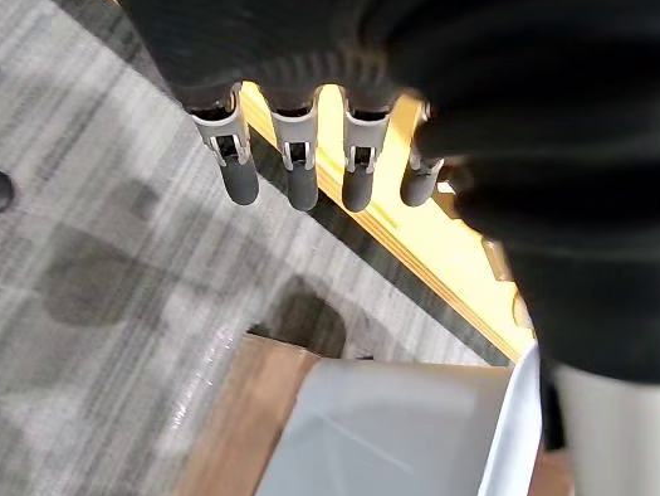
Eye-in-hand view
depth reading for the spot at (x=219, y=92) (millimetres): 96
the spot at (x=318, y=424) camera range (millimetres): 437
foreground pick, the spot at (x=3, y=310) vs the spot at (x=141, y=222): spot at (x=3, y=310)
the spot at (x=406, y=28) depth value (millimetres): 58
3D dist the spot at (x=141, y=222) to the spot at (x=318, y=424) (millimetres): 365
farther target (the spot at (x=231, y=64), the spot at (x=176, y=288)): spot at (x=176, y=288)
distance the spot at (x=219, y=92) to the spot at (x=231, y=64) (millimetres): 20
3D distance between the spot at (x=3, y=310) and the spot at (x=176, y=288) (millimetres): 198
